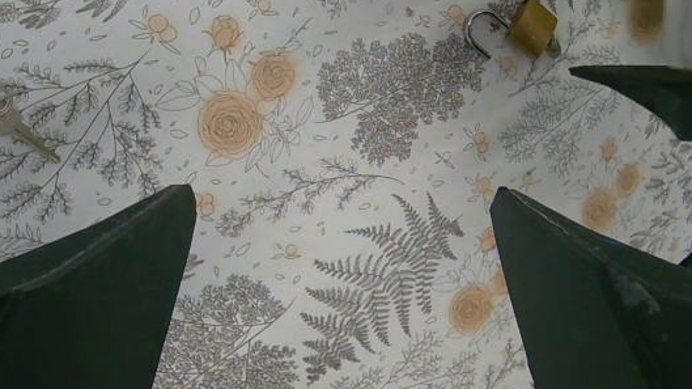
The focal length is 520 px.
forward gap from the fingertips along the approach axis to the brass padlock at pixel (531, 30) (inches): 8.8
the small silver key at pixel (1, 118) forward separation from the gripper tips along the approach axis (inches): 3.9
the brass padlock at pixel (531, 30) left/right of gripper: right
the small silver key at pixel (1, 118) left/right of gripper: left
